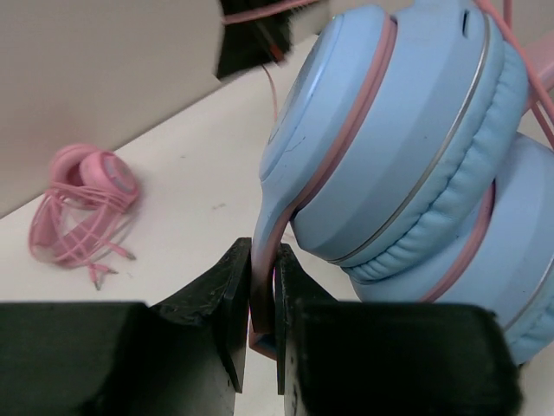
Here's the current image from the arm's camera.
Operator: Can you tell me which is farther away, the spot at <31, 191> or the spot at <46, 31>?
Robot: spot at <31, 191>
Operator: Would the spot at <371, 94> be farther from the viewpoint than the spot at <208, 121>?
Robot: No
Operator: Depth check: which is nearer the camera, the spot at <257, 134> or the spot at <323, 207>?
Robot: spot at <323, 207>
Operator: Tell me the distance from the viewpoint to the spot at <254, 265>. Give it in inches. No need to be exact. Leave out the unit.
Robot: 5
